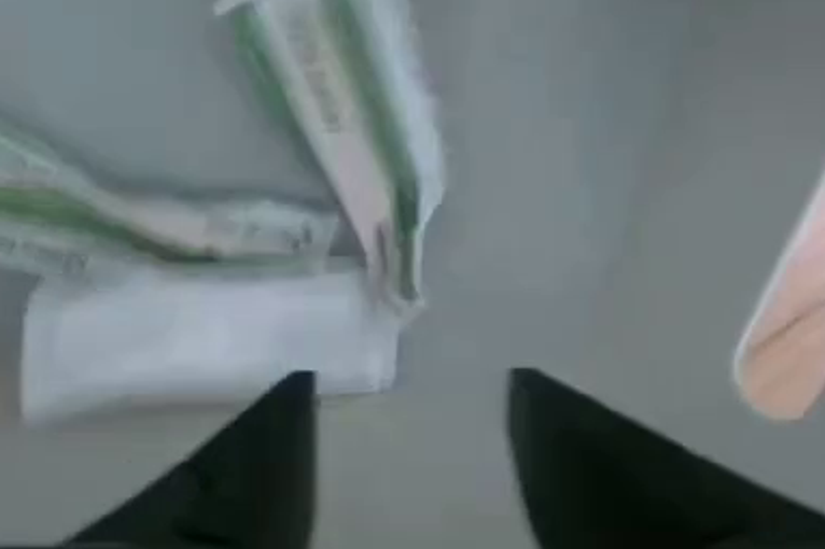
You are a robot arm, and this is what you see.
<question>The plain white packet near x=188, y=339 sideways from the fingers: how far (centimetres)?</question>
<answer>4.7 left</answer>
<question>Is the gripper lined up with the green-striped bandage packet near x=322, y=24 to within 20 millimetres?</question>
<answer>No.</answer>
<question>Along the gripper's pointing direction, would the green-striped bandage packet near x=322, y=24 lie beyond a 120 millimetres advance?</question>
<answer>No.</answer>
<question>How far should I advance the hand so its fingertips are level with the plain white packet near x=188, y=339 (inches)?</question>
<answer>2.1</answer>
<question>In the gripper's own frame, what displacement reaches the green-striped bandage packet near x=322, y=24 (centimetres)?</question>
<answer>1.5 left / 5.4 up / 5.5 forward</answer>
